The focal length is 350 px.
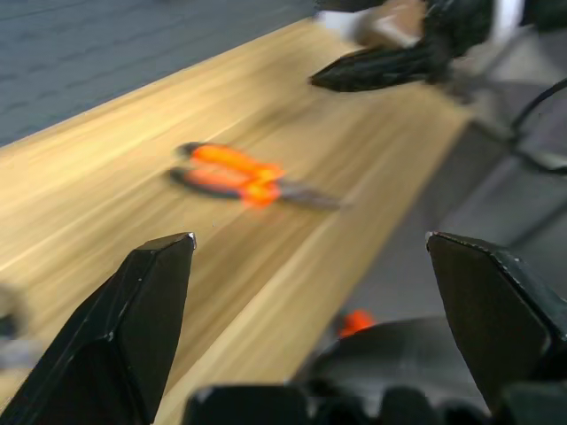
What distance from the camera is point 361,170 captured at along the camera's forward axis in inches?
14.22

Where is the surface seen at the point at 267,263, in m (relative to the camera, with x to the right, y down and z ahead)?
(-0.012, 0.039, 0.276)

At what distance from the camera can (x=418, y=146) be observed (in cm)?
41.0

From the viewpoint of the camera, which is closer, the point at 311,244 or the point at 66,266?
the point at 66,266

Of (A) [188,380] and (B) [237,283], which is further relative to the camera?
(B) [237,283]

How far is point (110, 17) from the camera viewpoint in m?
0.277

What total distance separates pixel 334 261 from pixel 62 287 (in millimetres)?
200

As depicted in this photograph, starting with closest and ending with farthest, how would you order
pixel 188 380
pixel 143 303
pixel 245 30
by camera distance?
pixel 143 303 → pixel 188 380 → pixel 245 30

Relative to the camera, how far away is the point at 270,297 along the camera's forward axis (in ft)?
0.859

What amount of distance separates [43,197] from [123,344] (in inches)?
9.91

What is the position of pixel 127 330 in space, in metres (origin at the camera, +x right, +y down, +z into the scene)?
(-0.029, 0.022, 0.064)

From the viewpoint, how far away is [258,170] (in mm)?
306

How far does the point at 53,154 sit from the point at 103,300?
27.1 cm

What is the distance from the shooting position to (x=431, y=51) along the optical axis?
21.9 centimetres

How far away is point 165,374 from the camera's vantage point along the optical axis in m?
0.080

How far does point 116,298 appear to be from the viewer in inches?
2.64

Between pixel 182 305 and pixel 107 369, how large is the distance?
0.034 meters

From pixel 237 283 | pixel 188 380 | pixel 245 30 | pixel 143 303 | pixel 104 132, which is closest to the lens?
pixel 143 303

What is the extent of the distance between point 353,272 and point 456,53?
0.175 m

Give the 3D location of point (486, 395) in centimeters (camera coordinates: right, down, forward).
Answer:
(4.5, 4.0, 7.5)

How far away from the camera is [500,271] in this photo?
7.2cm

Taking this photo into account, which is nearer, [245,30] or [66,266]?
[66,266]

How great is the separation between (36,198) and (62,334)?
0.810 feet
